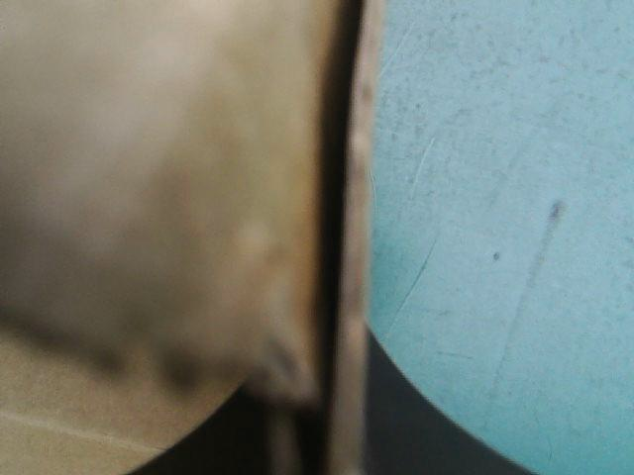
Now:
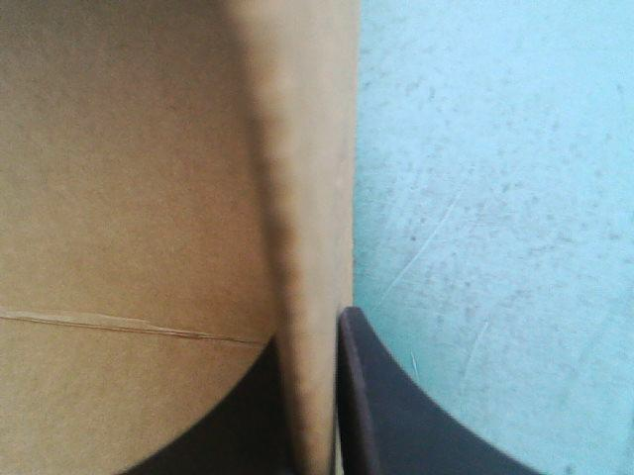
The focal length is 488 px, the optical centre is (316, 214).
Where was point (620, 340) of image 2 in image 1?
[545, 149]
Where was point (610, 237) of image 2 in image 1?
[544, 60]
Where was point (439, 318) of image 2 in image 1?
[393, 135]
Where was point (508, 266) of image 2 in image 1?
[455, 89]
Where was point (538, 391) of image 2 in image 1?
[473, 193]
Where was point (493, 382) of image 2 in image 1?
[437, 188]
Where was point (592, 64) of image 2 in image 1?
out of view
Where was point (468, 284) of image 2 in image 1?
[419, 106]
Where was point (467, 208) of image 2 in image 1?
[421, 36]
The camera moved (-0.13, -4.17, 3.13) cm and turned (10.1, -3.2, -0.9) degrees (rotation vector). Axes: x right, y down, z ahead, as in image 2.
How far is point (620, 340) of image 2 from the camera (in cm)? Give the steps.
In image 1: (545, 149)
Lens distortion: small
Without the rotation = (545, 149) rotated by (-10.1, 3.2, 0.9) degrees = (578, 239)
Shift in y = 239 - 340 = -101 px
Pixels from centre = 239 - 214 = 25 px
Depth = (focal length · move down - pixels from centre · move ahead) / shift = (488 · (-4.17) - 25 · 3.13) / (-101) = (-2034.96 - 78.25) / (-101) = -2113.21 / (-101) = 20.9 cm
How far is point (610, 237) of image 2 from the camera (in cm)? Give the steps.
In image 1: (544, 60)
Lens distortion: small
Without the rotation = (544, 60) rotated by (-10.1, 3.2, 0.9) degrees = (570, 151)
Shift in y = 151 - 237 = -86 px
Pixels from centre = 151 - 214 = -63 px
Depth = (focal length · move down - pixels from centre · move ahead) / shift = (488 · (-4.17) - (-63) · 3.13) / (-86) = (-2034.96 - (-197.19)) / (-86) = -1837.77 / (-86) = 21.4 cm
